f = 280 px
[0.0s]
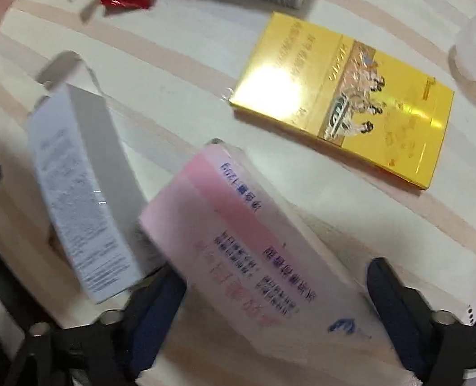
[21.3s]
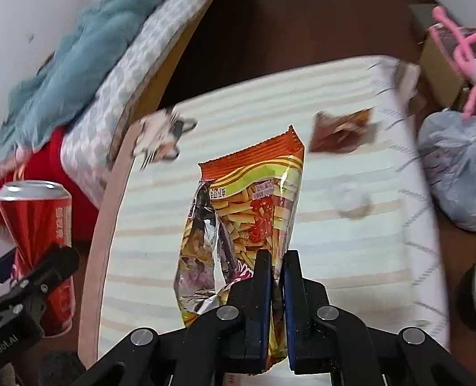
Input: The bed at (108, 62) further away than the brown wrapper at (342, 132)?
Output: yes
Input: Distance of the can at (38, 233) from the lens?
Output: 5.2 inches
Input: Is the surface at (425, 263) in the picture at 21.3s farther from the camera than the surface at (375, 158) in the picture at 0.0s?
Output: yes
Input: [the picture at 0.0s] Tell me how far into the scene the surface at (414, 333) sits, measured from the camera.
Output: 2.5 inches
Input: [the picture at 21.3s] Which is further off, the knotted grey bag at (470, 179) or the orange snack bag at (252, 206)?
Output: the knotted grey bag
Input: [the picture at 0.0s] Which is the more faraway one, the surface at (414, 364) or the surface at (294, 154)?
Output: the surface at (294, 154)
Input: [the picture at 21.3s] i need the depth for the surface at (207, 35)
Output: 65.4 inches
